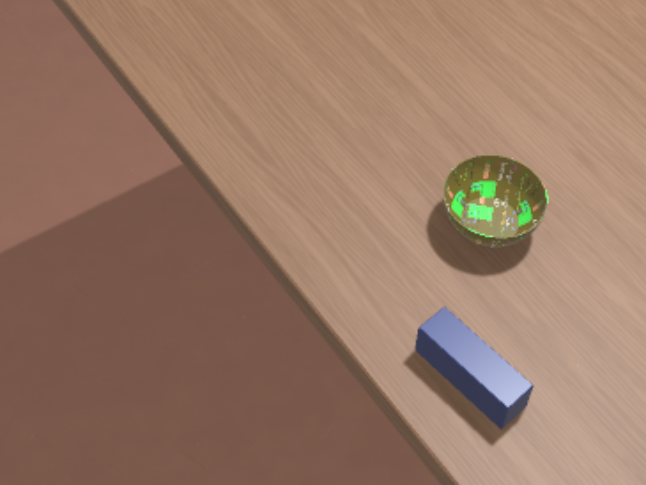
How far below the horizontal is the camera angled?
Roughly 55 deg
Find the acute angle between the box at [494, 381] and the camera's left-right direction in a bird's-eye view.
Roughly 48 deg
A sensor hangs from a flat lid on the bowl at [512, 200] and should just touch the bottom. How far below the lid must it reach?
Roughly 0.038m
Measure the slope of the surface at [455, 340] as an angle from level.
Roughly 0 deg
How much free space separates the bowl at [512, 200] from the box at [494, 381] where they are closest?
Roughly 0.079m
